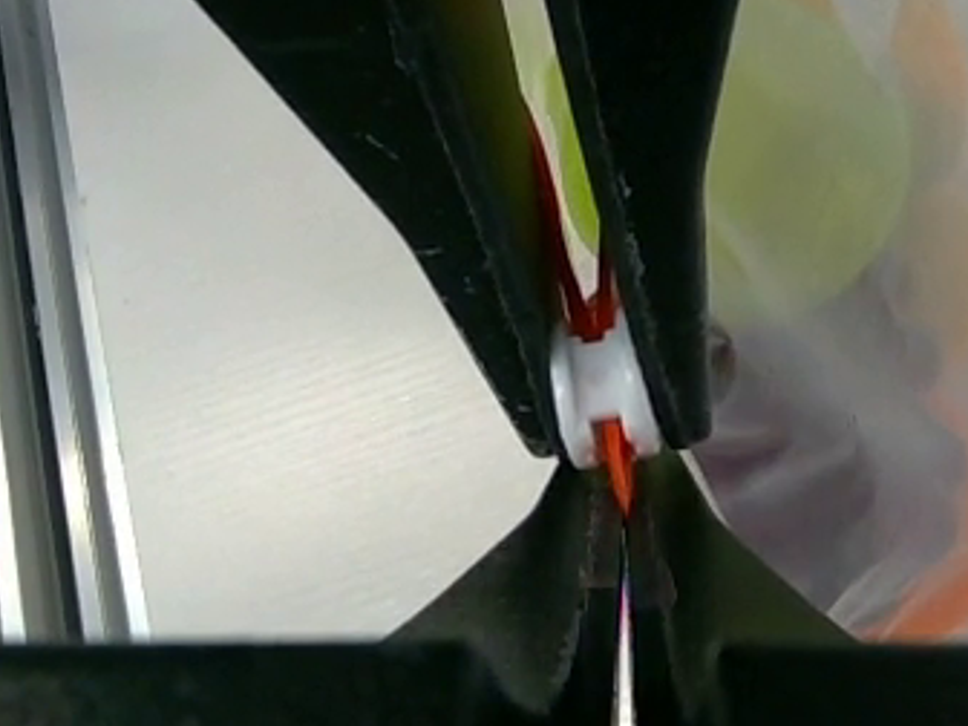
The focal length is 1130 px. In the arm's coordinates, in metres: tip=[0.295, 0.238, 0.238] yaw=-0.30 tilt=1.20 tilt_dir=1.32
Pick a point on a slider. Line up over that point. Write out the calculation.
Slider: at (615, 390)
Where the gripper would land: (623, 447)
Gap right in the image ≈ 0.003 m
Gap up in the image ≈ -0.001 m
Image right, in the arm's axes = (cos(yaw), sin(yaw)) = (cos(-0.30), sin(-0.30)) = (0.955, -0.296)
Image up, in the arm's axes = (-sin(yaw), cos(yaw)) = (0.296, 0.955)
Move = gap right · image right + gap up · image up = 0.003 · (0.955, -0.296) + (-0.001) · (0.296, 0.955) = (0.003, -0.002) m
New position = tip + move = (0.295, 0.238) + (0.003, -0.002) = (0.298, 0.236) m
Length of the move = √(0.003² + (-0.002)²) = 0.004 m
Already lined up (within 0.02 m)? 0.004 < 0.02, so yes
